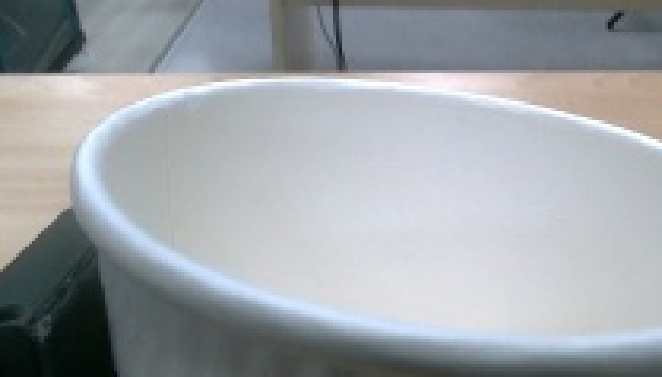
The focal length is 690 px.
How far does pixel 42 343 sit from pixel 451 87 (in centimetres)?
33.6

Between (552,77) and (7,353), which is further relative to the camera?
(552,77)

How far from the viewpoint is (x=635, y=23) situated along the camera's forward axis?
2.239 meters

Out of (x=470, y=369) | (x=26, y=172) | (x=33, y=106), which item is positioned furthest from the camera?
(x=33, y=106)

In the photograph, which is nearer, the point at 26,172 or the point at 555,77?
the point at 26,172

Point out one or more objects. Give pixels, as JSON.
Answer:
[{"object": "upright paper cup", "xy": [435, 337]}]

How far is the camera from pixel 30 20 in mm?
1720

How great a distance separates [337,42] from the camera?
56.61 inches

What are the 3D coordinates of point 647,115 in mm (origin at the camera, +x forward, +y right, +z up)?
(346, 161, 37)

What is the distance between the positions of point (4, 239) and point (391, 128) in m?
0.208

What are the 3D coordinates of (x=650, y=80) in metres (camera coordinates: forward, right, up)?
(0.379, 0.178, 0.060)

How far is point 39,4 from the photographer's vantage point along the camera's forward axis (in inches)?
69.85

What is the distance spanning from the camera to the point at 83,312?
7.6 centimetres

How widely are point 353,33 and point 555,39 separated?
63.3 cm

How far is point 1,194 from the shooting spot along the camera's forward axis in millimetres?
302

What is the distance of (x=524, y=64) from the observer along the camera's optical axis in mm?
1973

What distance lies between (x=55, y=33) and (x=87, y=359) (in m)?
1.987

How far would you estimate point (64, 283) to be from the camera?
75 millimetres
